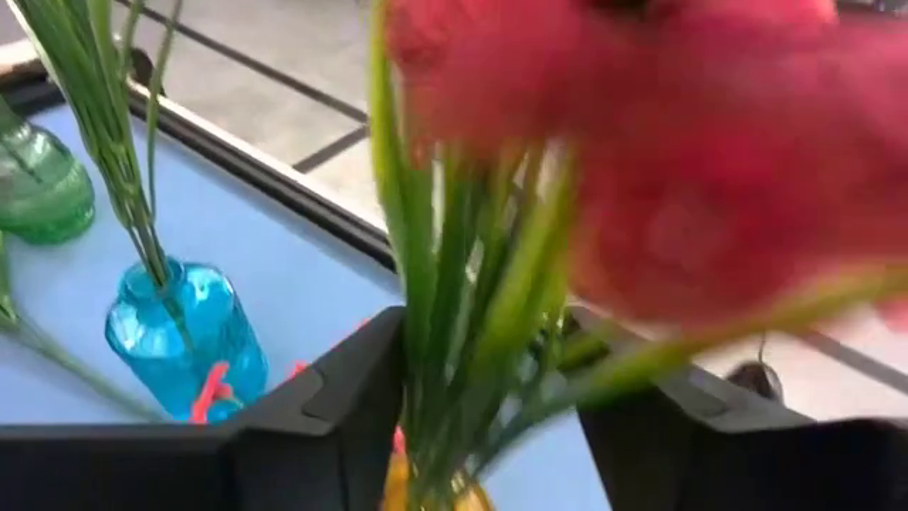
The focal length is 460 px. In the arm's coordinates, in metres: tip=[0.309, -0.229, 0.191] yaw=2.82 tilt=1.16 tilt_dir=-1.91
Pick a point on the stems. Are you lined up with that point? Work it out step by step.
Stems: at (475, 354)
Going straight down, the gripper lands at: (495, 328)
Offset right in the image ~ -0.006 m
Offset up in the image ~ -0.016 m
Image right, in the arm's axes = (cos(yaw), sin(yaw)) = (cos(2.82), sin(2.82)) = (-0.949, 0.316)
Image up, in the arm's axes = (-sin(yaw), cos(yaw)) = (-0.316, -0.949)
Move = offset right * image right + offset up * image up = -0.006 * (-0.949, 0.316) + (-0.016) * (-0.316, -0.949) = (0.011, 0.013) m
Goal = tip + move = (0.309, -0.229) + (0.011, 0.013) = (0.320, -0.216) m
Length of the move = sqrt(0.011**2 + 0.013**2) = 0.017 m
Lined up (within 0.02 m)? 0.017 < 0.02, so yes
